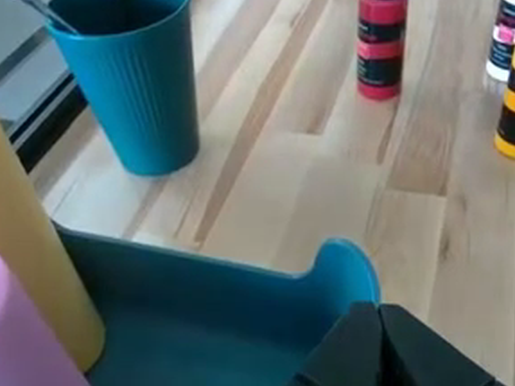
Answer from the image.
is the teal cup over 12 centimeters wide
No
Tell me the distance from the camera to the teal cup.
About 30.7 centimeters.
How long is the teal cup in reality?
around 10.1 centimeters
